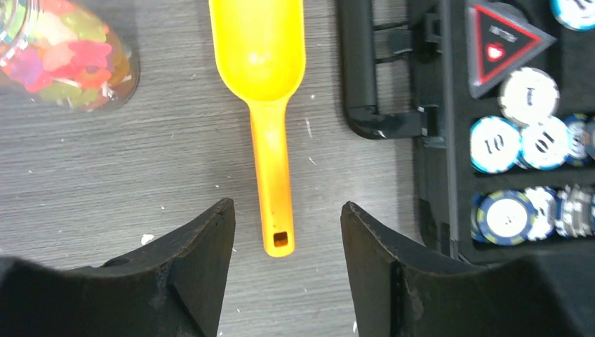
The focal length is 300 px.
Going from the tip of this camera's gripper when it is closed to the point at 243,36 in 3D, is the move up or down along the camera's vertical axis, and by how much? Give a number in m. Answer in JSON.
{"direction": "up", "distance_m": 0.093}

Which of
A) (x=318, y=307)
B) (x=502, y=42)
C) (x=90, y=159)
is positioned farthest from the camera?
(x=318, y=307)

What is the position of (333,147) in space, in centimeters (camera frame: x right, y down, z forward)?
(3.2, -2.0, 24.6)

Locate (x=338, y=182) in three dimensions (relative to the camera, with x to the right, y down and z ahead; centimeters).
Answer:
(3.7, 0.9, 24.8)

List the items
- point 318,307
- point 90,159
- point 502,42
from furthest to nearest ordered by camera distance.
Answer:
point 318,307 → point 90,159 → point 502,42

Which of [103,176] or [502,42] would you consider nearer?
[502,42]

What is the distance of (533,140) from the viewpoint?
0.218 m

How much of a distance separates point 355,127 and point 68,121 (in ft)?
0.705

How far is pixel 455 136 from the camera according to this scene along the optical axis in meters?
0.200

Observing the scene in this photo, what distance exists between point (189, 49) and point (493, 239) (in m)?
0.264

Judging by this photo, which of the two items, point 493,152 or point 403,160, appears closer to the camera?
point 493,152

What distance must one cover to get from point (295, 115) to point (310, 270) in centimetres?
12.7

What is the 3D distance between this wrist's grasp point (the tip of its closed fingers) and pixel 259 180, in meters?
0.067

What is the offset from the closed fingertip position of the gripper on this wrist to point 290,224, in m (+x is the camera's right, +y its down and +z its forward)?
(0.001, 0.019, 0.070)

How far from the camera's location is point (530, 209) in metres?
0.212

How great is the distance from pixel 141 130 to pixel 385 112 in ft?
0.634

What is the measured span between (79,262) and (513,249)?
0.321 meters

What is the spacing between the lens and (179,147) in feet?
0.767

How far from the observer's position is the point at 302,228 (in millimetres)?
247

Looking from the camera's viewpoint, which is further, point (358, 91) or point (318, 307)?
point (318, 307)

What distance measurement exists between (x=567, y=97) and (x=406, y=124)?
0.369 feet

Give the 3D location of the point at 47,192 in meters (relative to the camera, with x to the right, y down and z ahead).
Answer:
(-0.185, 0.015, 0.225)

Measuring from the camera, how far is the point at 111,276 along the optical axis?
0.169 feet

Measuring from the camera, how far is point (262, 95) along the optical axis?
0.184m

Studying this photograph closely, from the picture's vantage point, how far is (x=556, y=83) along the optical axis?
209 mm

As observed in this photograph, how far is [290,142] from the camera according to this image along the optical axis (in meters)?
0.243

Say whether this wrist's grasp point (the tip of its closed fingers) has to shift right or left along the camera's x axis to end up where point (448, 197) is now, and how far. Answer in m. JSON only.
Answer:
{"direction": "right", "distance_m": 0.108}
